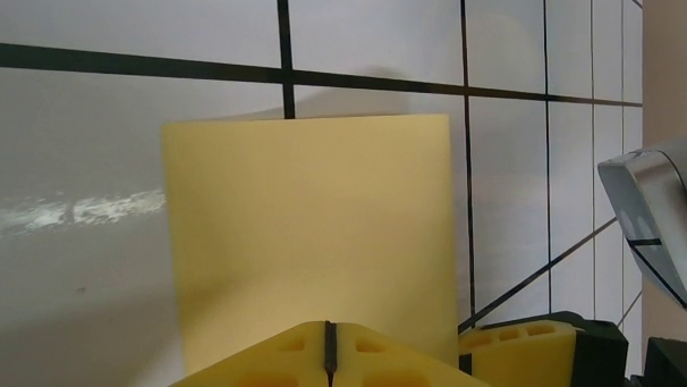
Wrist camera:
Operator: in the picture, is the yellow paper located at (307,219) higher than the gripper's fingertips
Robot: Yes.
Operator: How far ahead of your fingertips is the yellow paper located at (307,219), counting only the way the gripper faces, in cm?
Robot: About 4cm.
